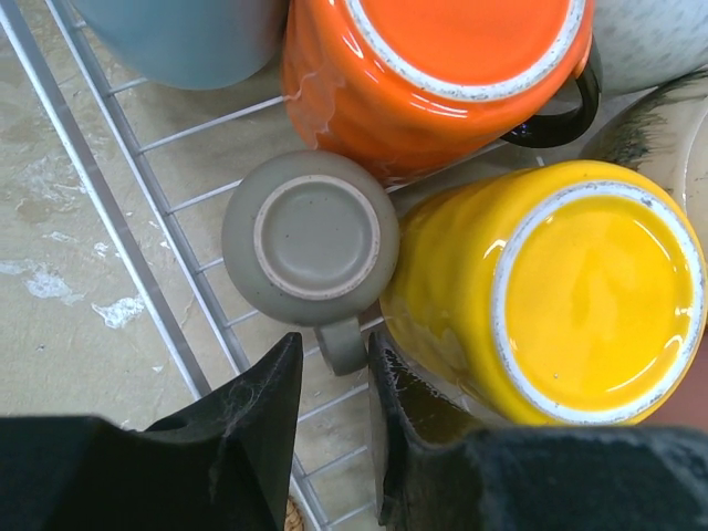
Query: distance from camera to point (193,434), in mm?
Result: Approximately 67 mm.
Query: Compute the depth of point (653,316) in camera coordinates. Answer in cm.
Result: Close to 12.3 cm.
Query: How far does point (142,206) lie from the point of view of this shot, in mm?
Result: 215 mm.
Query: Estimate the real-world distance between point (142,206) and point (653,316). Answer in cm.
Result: Around 22.0 cm.
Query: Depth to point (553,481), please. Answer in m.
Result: Maybe 0.030 m.
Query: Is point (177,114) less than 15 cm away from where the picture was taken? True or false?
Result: False.
